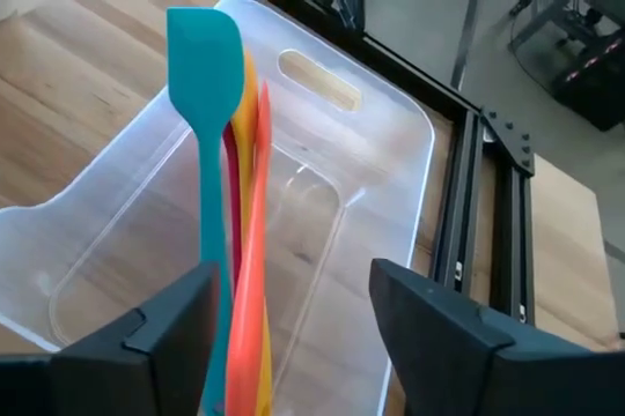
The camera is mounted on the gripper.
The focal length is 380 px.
How far in front of the end effector tip, along its axis, is the teal spatula located at (208, 139) (cm)?

Approx. 8.4 centimeters

Give the lateral move that would center the gripper on the teal spatula located at (208, 139). Measure in cm.

Left by 3.8 centimeters

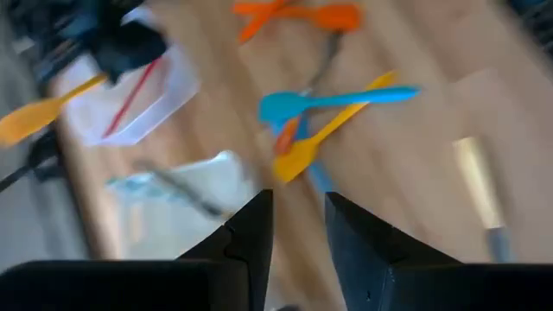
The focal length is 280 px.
How far in front of the end effector tip, along its axis, is the blue spatula located at (333, 100) (cm)?

Approx. 28.5 centimeters

Give the lateral move that would center the gripper on the blue spatula located at (333, 100). Measure in cm.

Right by 6.3 centimeters

